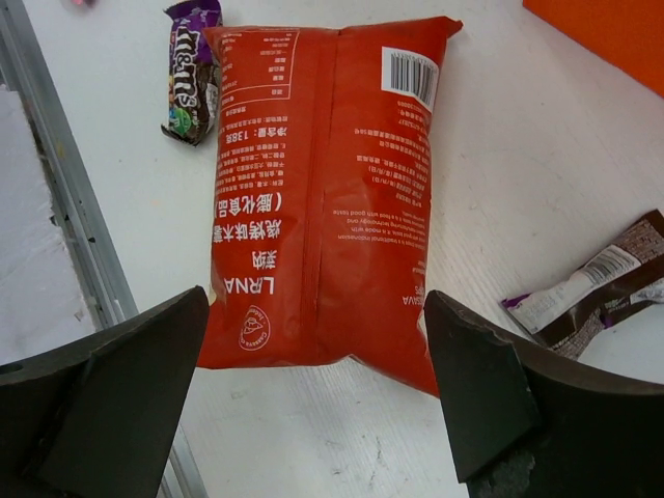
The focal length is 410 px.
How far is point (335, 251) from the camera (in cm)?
22.5
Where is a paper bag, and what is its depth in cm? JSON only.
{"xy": [612, 31], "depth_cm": 26.8}
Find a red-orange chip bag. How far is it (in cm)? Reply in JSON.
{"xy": [323, 198], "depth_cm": 22.9}
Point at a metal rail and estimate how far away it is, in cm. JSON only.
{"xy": [62, 208], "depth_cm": 39.0}
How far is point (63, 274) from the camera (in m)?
0.368
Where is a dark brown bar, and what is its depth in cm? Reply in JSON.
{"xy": [597, 292], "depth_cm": 24.8}
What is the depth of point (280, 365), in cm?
24.2
